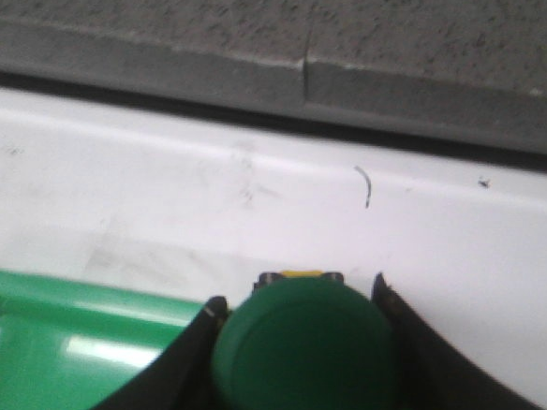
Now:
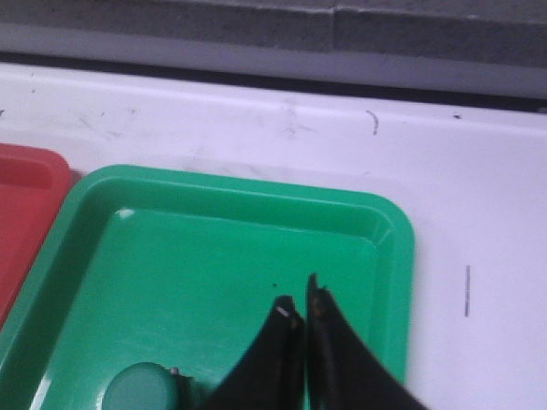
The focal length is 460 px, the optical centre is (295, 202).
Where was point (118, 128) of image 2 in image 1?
out of view
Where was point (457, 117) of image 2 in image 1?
[484, 185]
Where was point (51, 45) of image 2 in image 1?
out of view
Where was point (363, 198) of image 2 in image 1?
hidden
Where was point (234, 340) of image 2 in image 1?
out of view
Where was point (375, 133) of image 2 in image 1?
[367, 204]
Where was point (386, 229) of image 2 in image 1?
hidden
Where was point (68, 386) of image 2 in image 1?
out of view
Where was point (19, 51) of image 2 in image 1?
out of view
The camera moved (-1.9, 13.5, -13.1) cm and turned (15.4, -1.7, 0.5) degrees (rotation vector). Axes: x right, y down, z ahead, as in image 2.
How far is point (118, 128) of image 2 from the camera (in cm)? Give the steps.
Match in image 1: out of view, so can't triangulate
Depth by eye ≈ 42.1 cm
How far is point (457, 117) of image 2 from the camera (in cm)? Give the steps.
Match in image 1: (484, 185)
Lens distortion: small
Corrected for the turn = (484, 185) rotated by (-15.4, 1.7, -0.5) degrees = (506, 309)
Shift in y = 309 − 117 = 192 px
Pixels from centre = 309 − 202 = 107 px
Depth = (focal length × move down − pixels from centre × move ahead) / shift = (460 × 13.5 − 107 × (-13.1)) / 192 = (6210 − (-1401.7)) / 192 = 7611.7 / 192 = 39.6 cm
